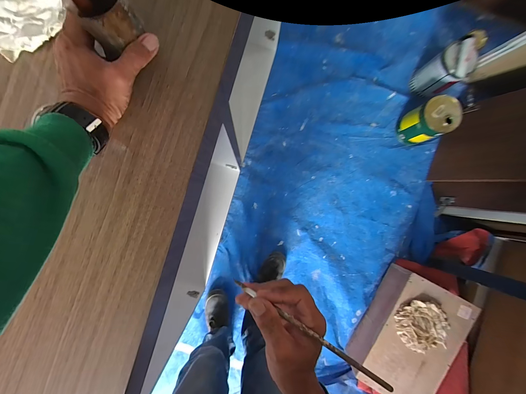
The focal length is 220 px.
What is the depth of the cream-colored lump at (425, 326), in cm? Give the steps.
Edges: (395, 326), (450, 326)
True span ≈ 22.2 cm
Span in pixels = 450 − 395 = 55 px
Distance from the camera = focal length × true span ÷ span in pixels = 220 × 22.2 ÷ 55 = 88.8 cm
